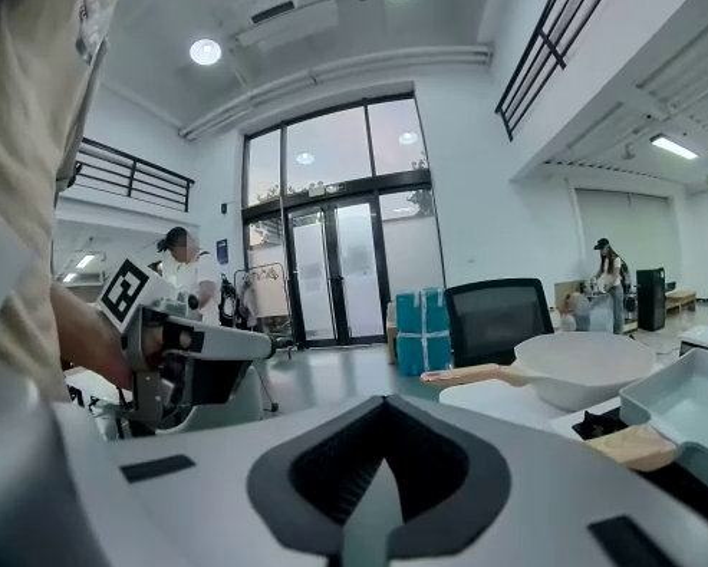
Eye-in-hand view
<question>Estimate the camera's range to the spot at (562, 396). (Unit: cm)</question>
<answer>approximately 23cm</answer>
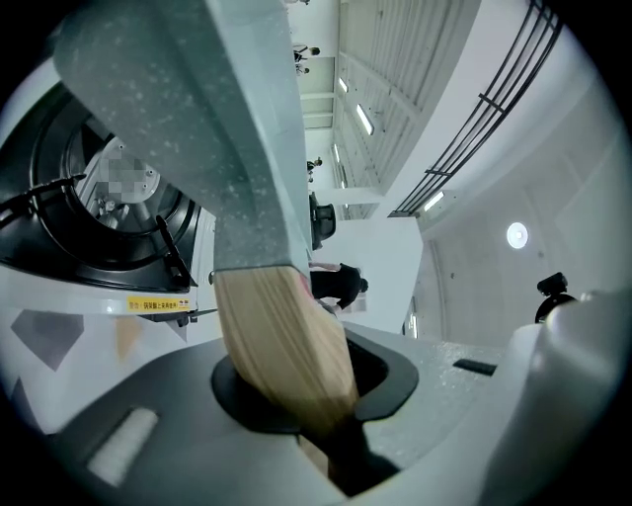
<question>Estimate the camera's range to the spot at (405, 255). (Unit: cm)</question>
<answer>approximately 313cm</answer>
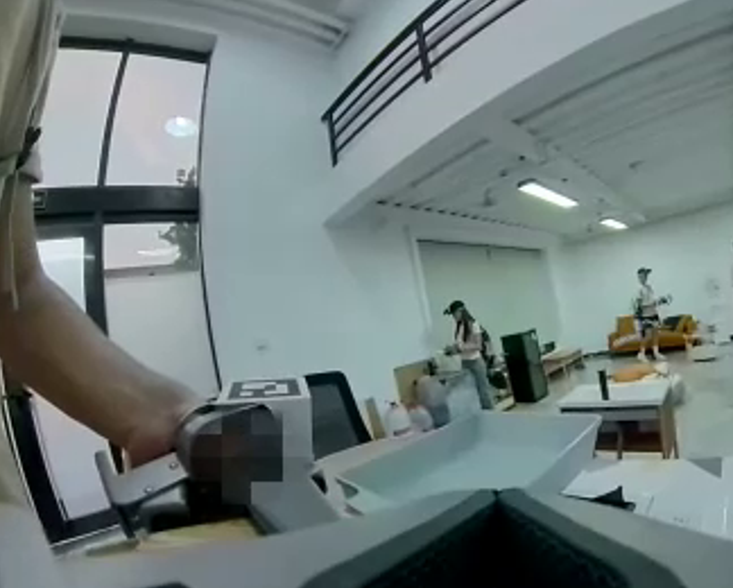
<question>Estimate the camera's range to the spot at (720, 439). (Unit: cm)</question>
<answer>approximately 144cm</answer>
